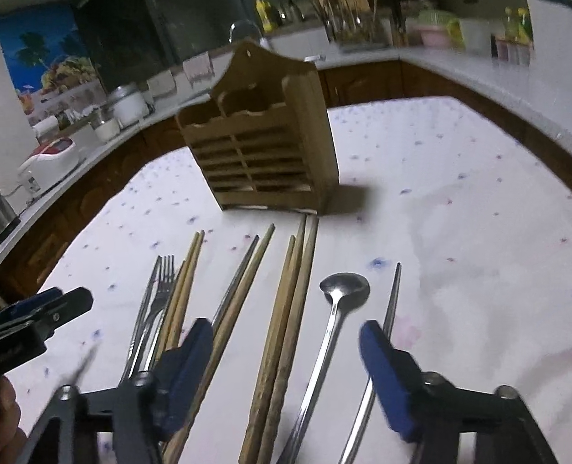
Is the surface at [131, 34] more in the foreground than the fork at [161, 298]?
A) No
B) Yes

A

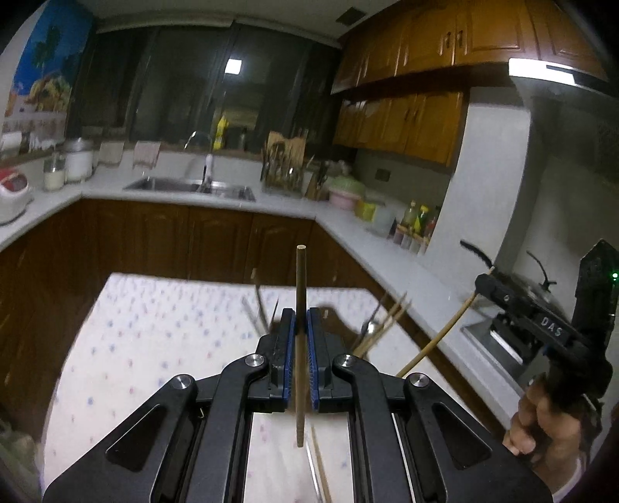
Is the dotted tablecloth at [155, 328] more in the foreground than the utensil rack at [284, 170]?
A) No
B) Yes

B

